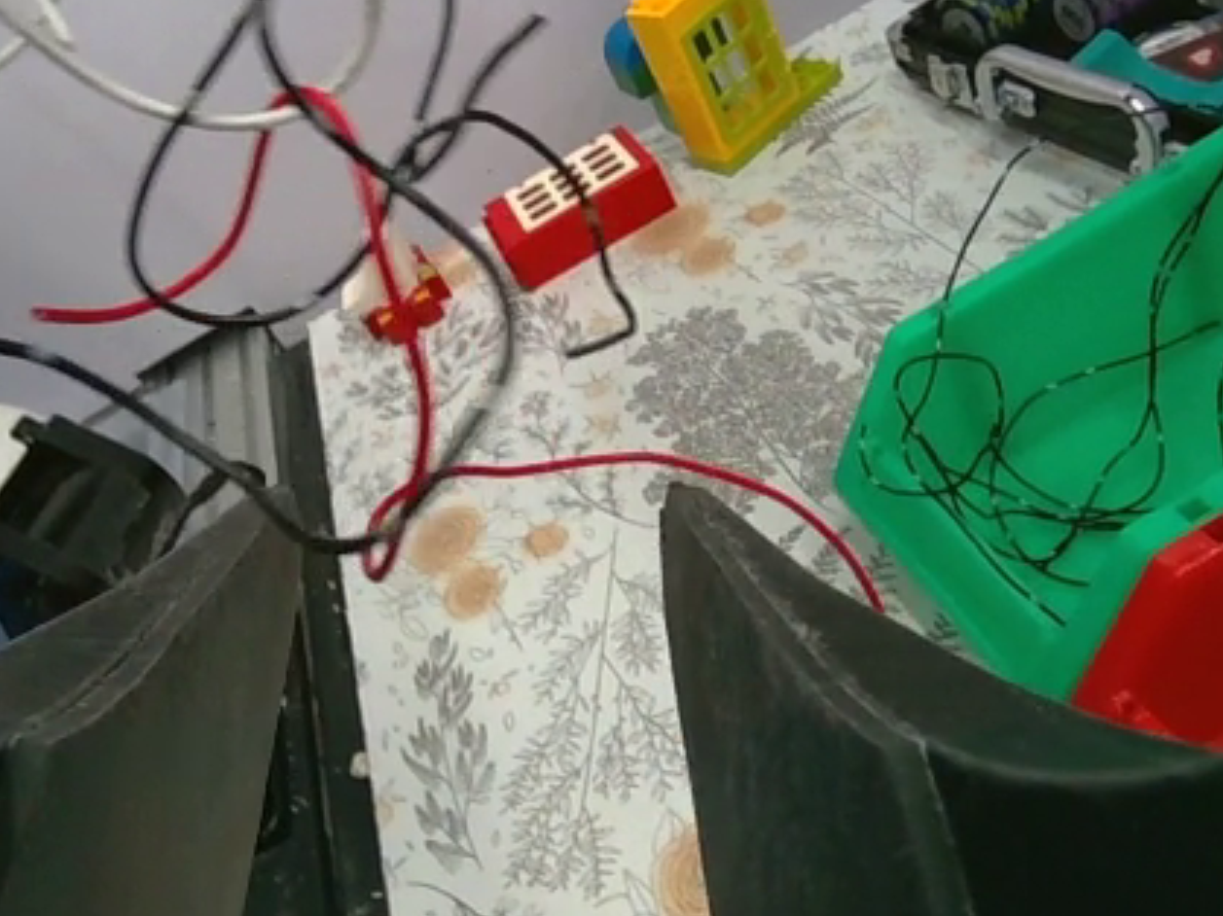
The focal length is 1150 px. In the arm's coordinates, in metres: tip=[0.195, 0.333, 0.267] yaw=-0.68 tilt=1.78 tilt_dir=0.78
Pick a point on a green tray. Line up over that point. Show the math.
Green tray: at (1061, 310)
Going straight down, the gripper lands: below the image
Error right in the image ≈ 0.126 m
Error up in the image ≈ 0.212 m
Image right, in the arm's axes = (cos(yaw), sin(yaw)) = (cos(-0.68), sin(-0.68)) = (0.778, -0.629)
Image up, in the arm's axes = (-sin(yaw), cos(yaw)) = (0.629, 0.778)
Move = error right * image right + error up * image up = 0.126 * (0.778, -0.629) + 0.212 * (0.629, 0.778) = (0.231, 0.086) m
Target = tip + move = (0.195, 0.333) + (0.231, 0.086) = (0.426, 0.419) m
Length of the move = sqrt(0.231^2 + 0.086^2) = 0.246 m
Already lined up (within 0.02 m)? 0.246 >= 0.02, so no
